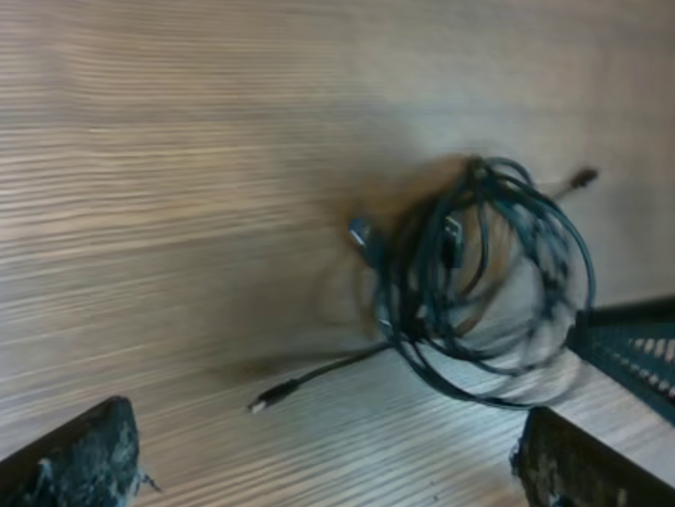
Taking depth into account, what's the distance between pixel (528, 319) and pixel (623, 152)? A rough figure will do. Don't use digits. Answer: fifteen centimetres
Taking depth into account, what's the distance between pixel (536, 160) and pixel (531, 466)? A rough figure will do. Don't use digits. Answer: twenty-eight centimetres
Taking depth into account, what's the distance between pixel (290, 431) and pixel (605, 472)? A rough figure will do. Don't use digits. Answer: twenty-two centimetres
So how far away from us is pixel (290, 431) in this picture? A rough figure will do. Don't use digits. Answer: twenty-seven centimetres
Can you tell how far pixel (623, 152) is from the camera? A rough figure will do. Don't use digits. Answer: thirty-seven centimetres
